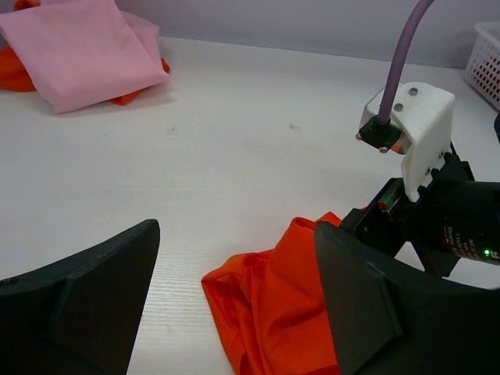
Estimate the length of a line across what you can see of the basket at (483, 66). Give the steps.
True size ≈ 14.0 cm
Edge pixels: (482, 23), (482, 94)
Size in pixels = 94 - 23 = 71 px
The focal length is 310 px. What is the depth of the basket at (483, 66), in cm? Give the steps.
Distance from the camera = focal length × true size / size in pixels = 310 × 14.0 / 71 = 61.1 cm
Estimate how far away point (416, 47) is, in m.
0.693
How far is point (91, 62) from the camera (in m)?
0.449
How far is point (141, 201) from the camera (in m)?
0.378
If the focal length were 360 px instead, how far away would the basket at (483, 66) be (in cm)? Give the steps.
Distance from the camera = focal length × true size / size in pixels = 360 × 14.0 / 71 = 71.0 cm
